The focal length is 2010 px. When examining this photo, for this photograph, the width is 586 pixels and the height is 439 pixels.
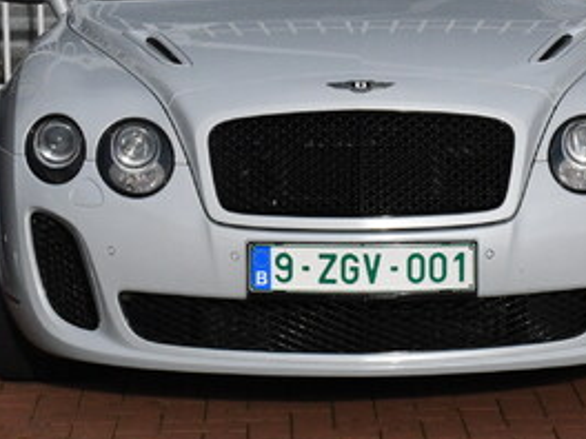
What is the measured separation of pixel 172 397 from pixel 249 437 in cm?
44

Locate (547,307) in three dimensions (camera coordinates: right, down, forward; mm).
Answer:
(617, 213, 4862)

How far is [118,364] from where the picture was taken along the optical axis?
495 cm

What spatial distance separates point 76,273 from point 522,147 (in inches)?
44.7

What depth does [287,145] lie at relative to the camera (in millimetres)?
4814

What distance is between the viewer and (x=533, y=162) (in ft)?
15.7

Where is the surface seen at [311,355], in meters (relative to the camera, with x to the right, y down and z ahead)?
(0.05, 0.33, 4.84)

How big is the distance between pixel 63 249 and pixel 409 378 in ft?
3.30

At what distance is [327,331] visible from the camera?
15.9 feet

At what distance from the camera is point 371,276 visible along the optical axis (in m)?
4.73

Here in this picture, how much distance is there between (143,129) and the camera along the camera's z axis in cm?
490

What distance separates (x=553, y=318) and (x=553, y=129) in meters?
0.46

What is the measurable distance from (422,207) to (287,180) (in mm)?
330

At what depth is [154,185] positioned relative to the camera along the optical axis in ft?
15.9

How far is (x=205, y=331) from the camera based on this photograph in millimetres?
4874

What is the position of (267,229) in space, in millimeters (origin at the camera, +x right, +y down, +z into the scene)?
(-60, 23, 4748)

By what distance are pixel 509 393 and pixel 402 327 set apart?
60 cm

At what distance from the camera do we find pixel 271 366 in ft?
15.8
